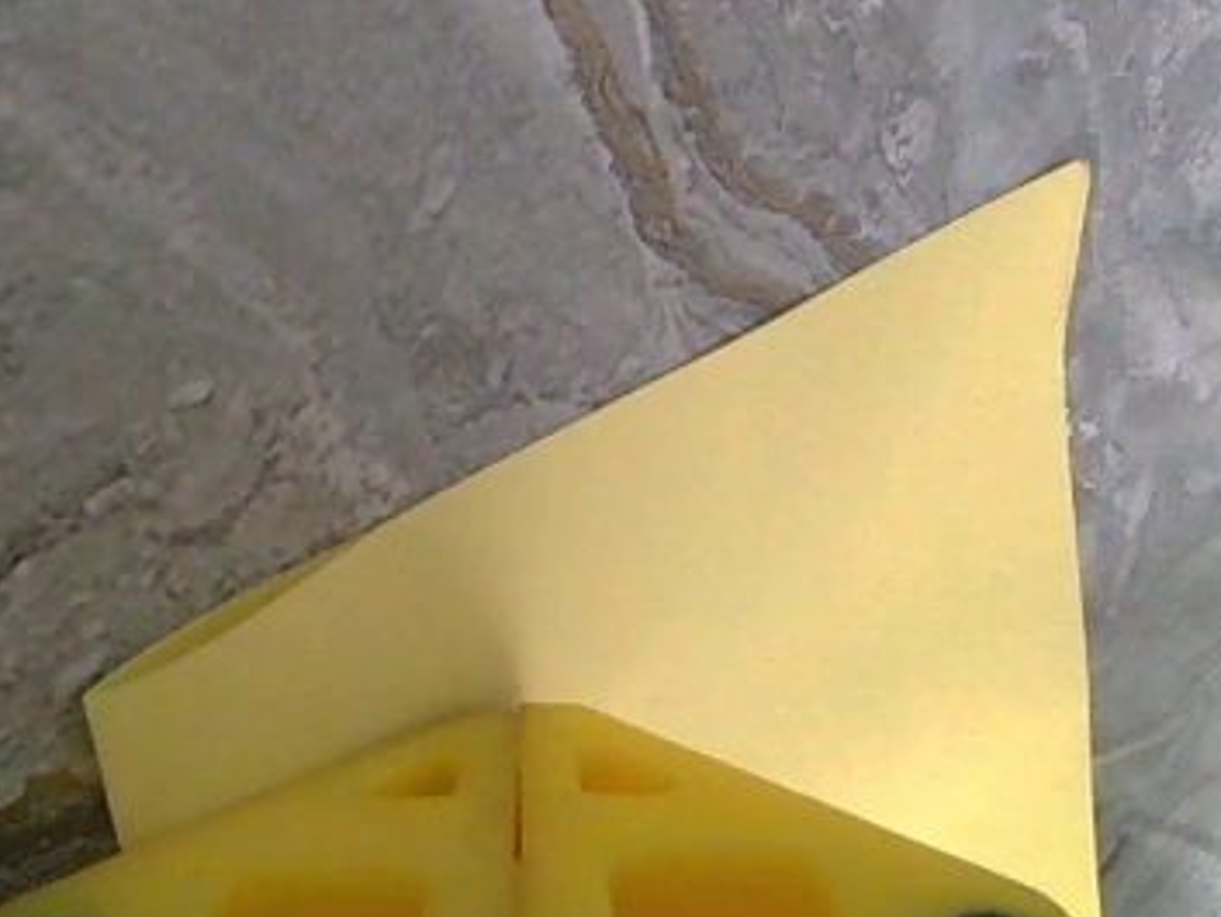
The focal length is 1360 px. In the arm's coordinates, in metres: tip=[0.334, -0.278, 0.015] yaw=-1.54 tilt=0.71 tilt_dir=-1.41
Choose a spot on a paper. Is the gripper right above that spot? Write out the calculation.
Paper: at (797, 562)
Spot straight below the gripper: (498, 776)
Error right in the image ≈ 0.032 m
Error up in the image ≈ 0.004 m
Image right, in the arm's axes = (cos(yaw), sin(yaw)) = (cos(-1.54), sin(-1.54)) = (0.031, -1.000)
Image up, in the arm's axes = (-sin(yaw), cos(yaw)) = (1.000, 0.031)
Move = error right * image right + error up * image up = 0.032 * (0.031, -1.000) + 0.004 * (1.000, 0.031) = (0.005, -0.032) m
New position = tip + move = (0.334, -0.278) + (0.005, -0.032) = (0.339, -0.310) m
Length of the move = sqrt(0.005^2 + (-0.032)^2) = 0.032 m
Lined up (within 0.02 m)? 0.032 >= 0.02, so no
